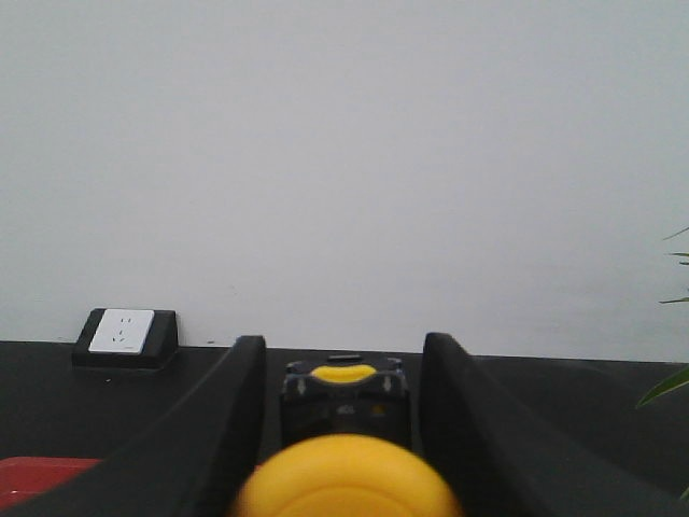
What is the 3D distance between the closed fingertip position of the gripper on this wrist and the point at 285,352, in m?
0.848

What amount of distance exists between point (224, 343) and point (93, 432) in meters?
0.290

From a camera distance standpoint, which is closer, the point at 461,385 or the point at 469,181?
the point at 461,385

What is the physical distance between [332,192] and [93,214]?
0.409m

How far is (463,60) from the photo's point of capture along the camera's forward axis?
2.643 feet

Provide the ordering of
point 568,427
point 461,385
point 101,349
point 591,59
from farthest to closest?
point 101,349 → point 591,59 → point 568,427 → point 461,385

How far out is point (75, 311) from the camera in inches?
38.12

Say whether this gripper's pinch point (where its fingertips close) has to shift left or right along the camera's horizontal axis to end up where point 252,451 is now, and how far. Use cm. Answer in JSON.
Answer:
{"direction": "left", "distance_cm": 1.7}

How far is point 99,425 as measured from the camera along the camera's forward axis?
0.722 m

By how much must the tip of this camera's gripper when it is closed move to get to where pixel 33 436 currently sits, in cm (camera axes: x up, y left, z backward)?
(-22.4, 40.4, -57.6)

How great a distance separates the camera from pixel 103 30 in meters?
0.810

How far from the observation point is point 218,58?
0.819 m

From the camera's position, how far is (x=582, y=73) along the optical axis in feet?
2.642

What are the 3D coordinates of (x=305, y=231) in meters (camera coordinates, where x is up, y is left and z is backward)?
(0.018, 0.067, -0.905)

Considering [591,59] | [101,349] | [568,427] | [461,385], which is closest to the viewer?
[461,385]

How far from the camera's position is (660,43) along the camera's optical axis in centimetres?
79.0

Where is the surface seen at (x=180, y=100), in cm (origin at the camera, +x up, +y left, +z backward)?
(22.2, 25.9, -84.1)

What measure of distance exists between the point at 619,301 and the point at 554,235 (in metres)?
0.167

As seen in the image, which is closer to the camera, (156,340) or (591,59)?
(591,59)

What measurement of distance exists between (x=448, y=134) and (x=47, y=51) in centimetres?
63.1

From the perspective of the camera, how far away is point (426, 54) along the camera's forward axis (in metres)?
0.805

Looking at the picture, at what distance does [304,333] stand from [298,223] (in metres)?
0.204

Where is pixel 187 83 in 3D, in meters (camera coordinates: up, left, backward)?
(0.246, 0.244, -0.832)

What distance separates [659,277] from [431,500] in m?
0.966

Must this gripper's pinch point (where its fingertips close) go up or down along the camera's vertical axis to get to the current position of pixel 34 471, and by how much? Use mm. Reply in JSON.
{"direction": "down", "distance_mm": 225}

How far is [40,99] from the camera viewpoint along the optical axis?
84.8cm

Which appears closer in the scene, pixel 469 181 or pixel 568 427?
pixel 568 427
